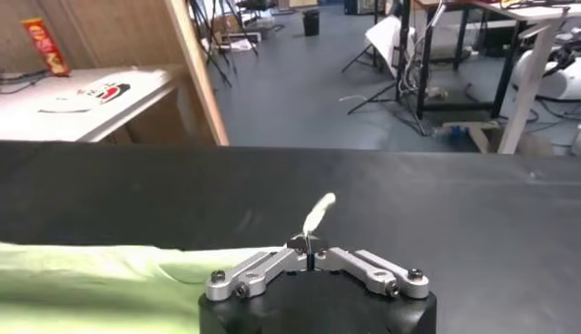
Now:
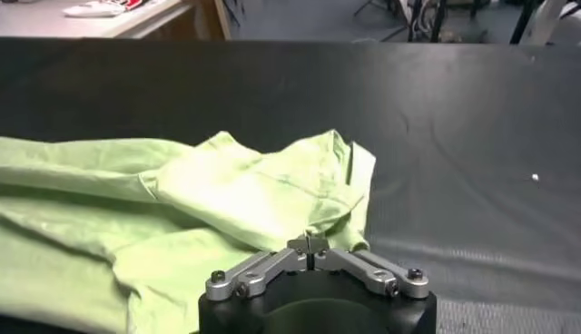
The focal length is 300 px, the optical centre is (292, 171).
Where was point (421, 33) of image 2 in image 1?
[408, 91]
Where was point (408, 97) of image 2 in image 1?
[394, 240]
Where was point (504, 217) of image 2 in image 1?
out of view
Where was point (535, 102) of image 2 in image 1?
[548, 249]
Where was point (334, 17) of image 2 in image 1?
[323, 75]
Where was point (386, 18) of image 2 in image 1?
[372, 73]
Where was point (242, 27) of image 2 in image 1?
[234, 89]
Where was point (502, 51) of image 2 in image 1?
[496, 162]
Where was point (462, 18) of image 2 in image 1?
[446, 71]
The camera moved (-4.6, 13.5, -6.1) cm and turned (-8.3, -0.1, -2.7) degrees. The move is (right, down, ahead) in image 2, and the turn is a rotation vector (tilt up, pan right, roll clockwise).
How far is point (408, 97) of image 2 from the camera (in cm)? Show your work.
In image 1: (394, 240)
Lens distortion: small
With the camera's turn undone = (394, 240) rotated by (8.3, 0.1, 2.7) degrees = (390, 200)
Parallax in y = 200 - 97 = 103 px
Pixels from centre = 200 - 171 = 29 px
Depth = (focal length × move down - pixels from centre × move ahead) / parallax = (300 × 13.5 - 29 × (-6.1)) / 103 = (4050 - (-176.9)) / 103 = 4226.9 / 103 = 41.0 cm
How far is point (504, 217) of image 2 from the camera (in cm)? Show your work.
In image 1: out of view, so can't triangulate
Depth ≈ 26.1 cm
